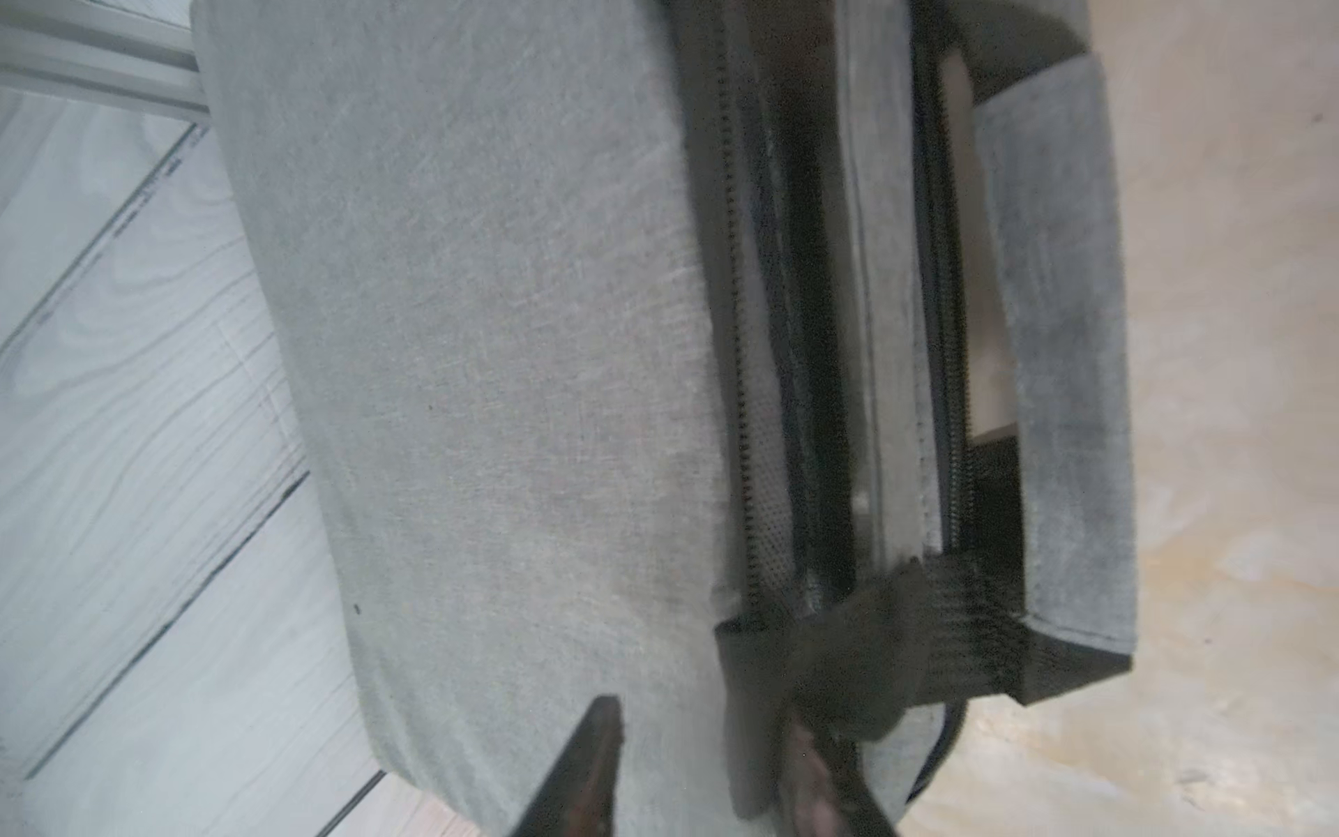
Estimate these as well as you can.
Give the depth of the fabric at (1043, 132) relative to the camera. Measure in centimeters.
Maybe 8.4 cm.

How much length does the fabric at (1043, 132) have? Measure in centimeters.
That's around 10.6 cm.

